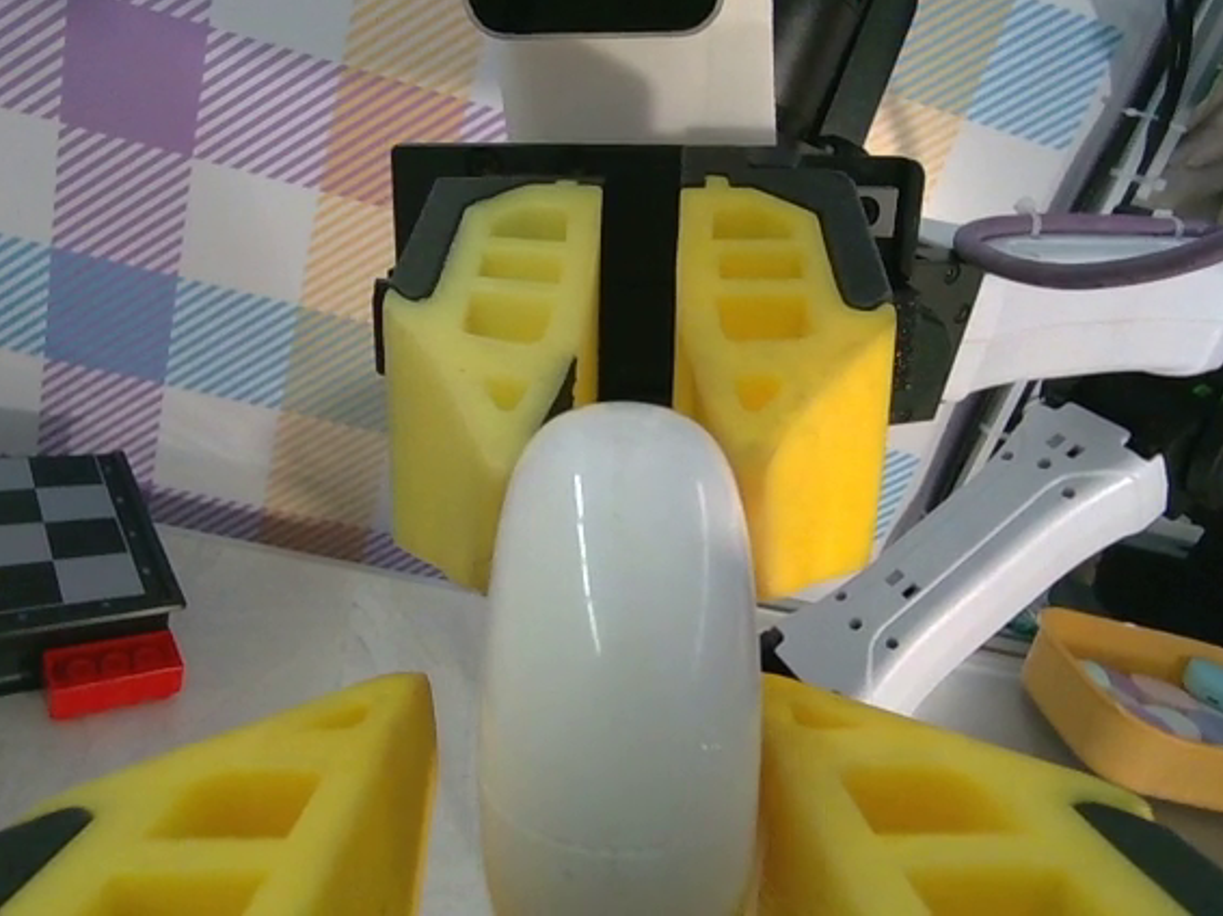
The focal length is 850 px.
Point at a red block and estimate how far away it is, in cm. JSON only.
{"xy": [119, 672], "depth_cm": 45.1}
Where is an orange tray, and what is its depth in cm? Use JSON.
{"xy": [1129, 752], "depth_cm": 62.6}
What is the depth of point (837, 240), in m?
0.11
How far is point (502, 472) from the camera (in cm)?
8.1
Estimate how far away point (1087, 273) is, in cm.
29.6
